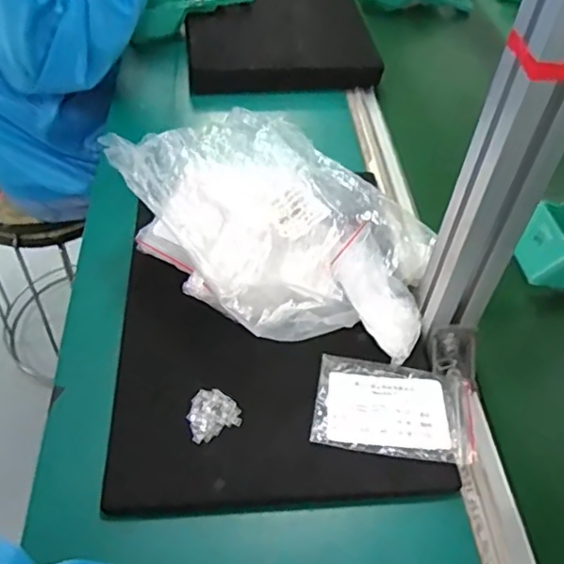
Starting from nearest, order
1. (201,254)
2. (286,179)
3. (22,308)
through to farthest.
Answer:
(201,254), (286,179), (22,308)

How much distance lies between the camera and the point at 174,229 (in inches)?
19.57

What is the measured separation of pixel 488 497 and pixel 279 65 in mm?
565

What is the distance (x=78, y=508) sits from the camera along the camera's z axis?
15.58 inches

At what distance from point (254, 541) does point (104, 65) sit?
22.64 inches

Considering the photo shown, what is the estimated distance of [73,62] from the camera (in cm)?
68.0

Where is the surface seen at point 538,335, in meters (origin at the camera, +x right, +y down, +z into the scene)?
(0.229, 0.048, 0.529)

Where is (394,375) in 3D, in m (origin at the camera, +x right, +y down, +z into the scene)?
(0.090, 0.075, 0.470)

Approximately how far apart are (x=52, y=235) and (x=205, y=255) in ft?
2.075

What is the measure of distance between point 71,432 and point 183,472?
91 millimetres

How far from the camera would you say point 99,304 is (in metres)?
0.516

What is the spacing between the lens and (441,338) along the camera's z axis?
48.0 centimetres

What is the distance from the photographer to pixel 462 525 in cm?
40.6

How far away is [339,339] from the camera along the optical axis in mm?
490

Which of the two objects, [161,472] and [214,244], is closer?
[161,472]

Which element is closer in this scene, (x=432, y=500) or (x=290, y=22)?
(x=432, y=500)

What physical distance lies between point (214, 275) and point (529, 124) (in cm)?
24.7

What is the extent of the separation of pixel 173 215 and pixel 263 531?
26.2 cm

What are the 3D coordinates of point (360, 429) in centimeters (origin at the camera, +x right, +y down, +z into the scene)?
(5.8, 10.9, 43.7)

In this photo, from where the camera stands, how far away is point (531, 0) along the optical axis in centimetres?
31.3

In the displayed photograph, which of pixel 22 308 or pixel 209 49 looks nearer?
pixel 209 49

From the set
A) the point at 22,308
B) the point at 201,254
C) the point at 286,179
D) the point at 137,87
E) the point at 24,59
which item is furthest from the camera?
the point at 22,308

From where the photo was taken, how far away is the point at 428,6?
0.995 metres
